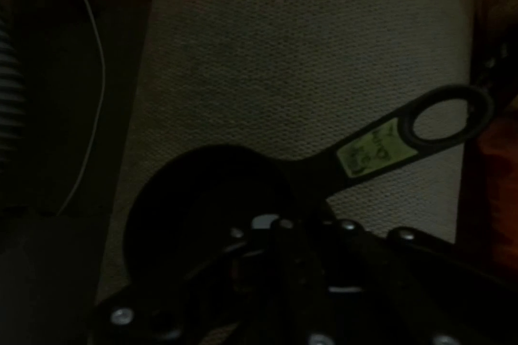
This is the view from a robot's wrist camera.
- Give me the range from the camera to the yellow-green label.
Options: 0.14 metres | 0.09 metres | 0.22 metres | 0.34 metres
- 0.14 metres
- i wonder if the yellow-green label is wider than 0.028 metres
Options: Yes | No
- No
